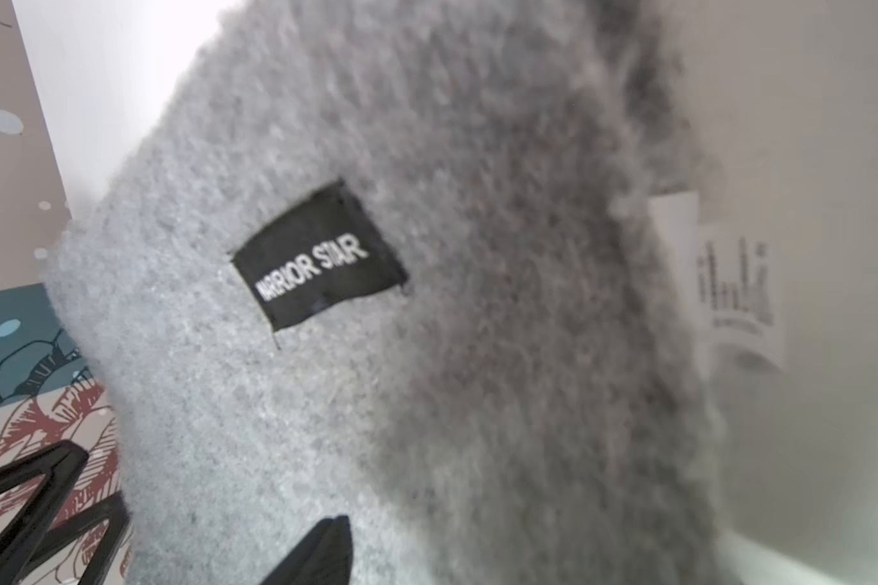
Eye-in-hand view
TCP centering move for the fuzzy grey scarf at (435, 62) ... 1.0 cm left, then 8.8 cm up
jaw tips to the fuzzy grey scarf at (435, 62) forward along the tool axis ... 1.2 cm
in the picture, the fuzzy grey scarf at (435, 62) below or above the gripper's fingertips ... above
